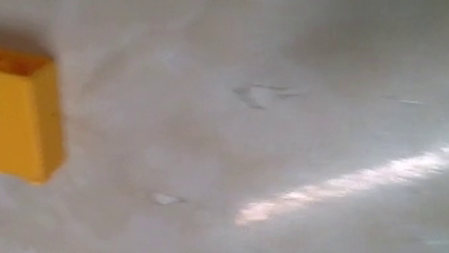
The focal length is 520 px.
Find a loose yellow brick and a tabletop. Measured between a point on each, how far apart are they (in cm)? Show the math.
Loose yellow brick: at (8, 111), depth ≈ 15.9 cm
Tabletop: at (331, 45), depth ≈ 12.7 cm
Gap in the image plane ≈ 8.9 cm
Depth gap = 15.9 − 12.7 = 3.2 cm
Distance = √(gap in the image plane² + depth gap²) = √(8.9² + 3.2²) = 9.5 cm
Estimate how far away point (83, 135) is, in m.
0.173
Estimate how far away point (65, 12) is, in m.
0.151
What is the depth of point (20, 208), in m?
0.207
